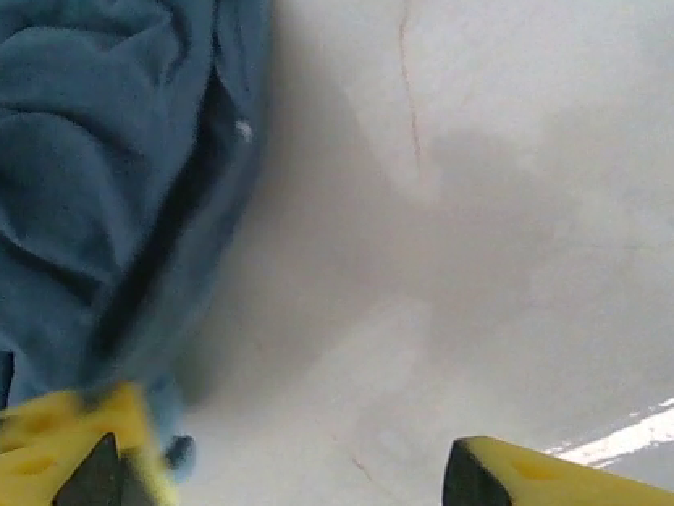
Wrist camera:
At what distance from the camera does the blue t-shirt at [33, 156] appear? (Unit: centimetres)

Roughly 28.7 cm.

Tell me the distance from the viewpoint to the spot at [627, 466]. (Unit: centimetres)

I'd say 25.9 cm.

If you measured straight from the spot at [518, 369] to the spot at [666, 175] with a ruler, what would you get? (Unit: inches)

Straight line: 3.7 in.

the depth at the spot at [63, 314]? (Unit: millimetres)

Around 297 mm.

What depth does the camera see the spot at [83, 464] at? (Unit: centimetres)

Roughly 7.8 cm.

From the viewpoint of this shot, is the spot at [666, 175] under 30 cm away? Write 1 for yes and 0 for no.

1

